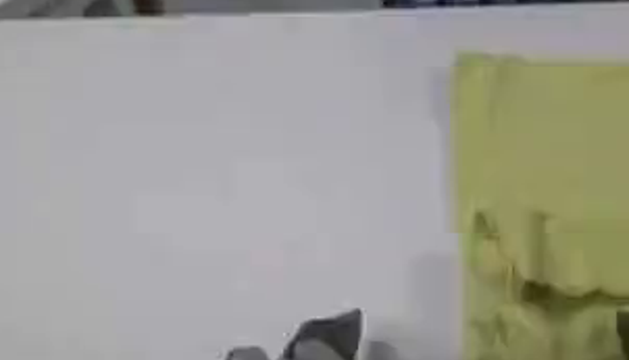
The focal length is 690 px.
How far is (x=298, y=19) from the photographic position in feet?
1.727

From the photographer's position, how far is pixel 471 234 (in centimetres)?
28.1

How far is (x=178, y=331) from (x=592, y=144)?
21.3 cm

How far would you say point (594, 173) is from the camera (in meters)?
0.308

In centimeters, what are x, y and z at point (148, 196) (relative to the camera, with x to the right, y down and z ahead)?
(-7.3, 0.7, 33.5)

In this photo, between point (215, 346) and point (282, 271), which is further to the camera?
point (282, 271)

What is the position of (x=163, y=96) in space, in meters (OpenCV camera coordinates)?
(-0.085, -0.049, 0.425)

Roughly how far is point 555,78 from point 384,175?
0.145 metres

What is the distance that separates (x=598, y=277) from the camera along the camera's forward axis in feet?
0.812

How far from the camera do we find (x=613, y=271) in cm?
24.9

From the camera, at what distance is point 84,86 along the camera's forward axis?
1.473ft

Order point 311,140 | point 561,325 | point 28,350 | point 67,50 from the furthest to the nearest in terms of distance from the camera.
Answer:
point 67,50, point 311,140, point 28,350, point 561,325

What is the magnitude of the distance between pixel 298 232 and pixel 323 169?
50 mm

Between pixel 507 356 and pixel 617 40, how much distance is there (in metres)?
0.305

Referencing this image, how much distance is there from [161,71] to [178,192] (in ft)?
0.490

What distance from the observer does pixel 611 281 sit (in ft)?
0.802

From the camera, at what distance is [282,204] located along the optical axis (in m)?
0.316

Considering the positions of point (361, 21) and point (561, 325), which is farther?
point (361, 21)

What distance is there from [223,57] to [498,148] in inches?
8.36

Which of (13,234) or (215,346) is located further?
(13,234)

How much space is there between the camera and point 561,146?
331 mm

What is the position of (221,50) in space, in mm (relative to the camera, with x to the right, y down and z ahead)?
(-60, -88, 483)

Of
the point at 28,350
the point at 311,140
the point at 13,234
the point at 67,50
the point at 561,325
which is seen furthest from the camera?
the point at 67,50
